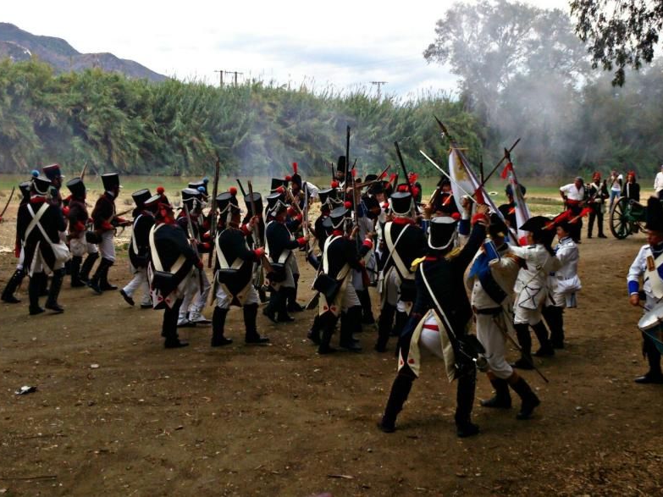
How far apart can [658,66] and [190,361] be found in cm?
4099

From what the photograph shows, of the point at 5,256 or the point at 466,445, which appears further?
the point at 5,256

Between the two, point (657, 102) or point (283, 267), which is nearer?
point (283, 267)

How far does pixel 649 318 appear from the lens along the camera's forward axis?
23.3ft

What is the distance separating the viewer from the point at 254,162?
103ft

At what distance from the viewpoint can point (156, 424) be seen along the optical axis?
6.53 m

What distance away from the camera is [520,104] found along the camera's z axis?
3948cm

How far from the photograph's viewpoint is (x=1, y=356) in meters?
8.68

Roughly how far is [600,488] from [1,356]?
661cm

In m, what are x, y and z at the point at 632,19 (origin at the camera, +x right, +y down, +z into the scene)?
(5.05, -3.85, 12.48)

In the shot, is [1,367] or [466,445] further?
[1,367]

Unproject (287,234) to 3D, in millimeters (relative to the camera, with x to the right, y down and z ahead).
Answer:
(-574, -188, 9894)

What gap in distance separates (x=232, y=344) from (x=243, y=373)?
1250 millimetres

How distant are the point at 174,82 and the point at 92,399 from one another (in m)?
25.3

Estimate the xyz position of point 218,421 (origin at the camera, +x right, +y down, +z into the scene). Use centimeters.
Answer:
(-99, 150, 661)

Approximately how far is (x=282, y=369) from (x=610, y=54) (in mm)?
8771

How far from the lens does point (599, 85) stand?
39.9 meters

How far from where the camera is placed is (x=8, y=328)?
10086mm

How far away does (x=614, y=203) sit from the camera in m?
19.4

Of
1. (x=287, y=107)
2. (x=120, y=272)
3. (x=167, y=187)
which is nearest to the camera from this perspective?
(x=120, y=272)

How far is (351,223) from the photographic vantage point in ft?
31.8

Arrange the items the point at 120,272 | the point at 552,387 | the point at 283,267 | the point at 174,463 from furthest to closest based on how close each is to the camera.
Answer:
the point at 120,272 → the point at 283,267 → the point at 552,387 → the point at 174,463

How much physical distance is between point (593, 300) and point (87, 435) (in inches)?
322
